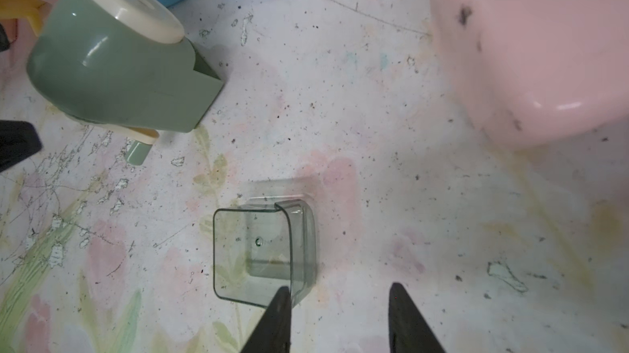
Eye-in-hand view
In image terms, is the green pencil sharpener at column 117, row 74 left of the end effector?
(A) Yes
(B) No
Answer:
A
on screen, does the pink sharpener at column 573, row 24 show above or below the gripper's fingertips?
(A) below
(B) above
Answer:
B
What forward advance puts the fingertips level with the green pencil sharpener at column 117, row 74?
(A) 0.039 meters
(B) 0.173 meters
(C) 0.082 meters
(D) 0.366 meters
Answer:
C
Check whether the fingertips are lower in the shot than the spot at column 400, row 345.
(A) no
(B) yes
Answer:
A
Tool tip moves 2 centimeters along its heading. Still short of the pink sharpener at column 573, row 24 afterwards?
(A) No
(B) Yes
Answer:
A
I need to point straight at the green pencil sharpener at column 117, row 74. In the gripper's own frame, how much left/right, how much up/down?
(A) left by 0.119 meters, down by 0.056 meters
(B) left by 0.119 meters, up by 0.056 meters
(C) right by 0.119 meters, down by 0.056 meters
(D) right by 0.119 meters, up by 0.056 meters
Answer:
B
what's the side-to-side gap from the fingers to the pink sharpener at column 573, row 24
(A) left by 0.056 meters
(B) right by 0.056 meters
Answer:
B
